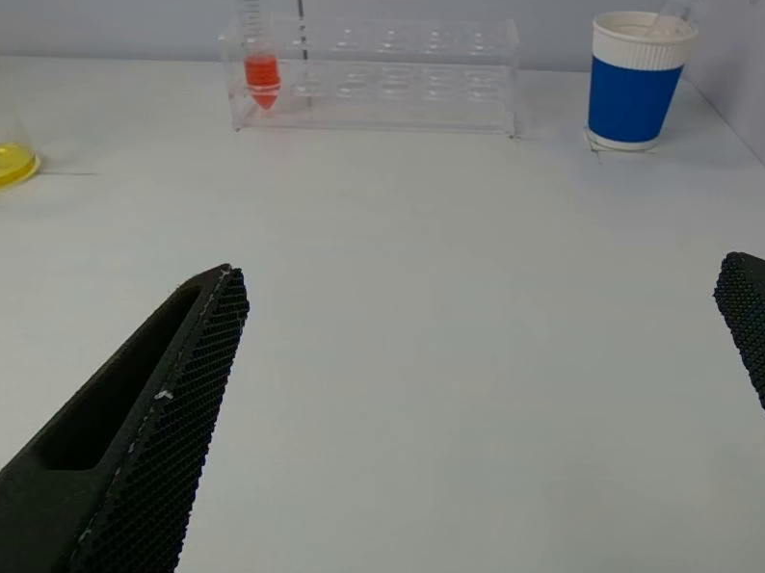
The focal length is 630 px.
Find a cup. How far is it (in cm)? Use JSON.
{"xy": [641, 54], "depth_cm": 45.1}
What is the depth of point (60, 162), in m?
0.47
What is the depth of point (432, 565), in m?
0.23
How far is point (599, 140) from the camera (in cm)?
50.9
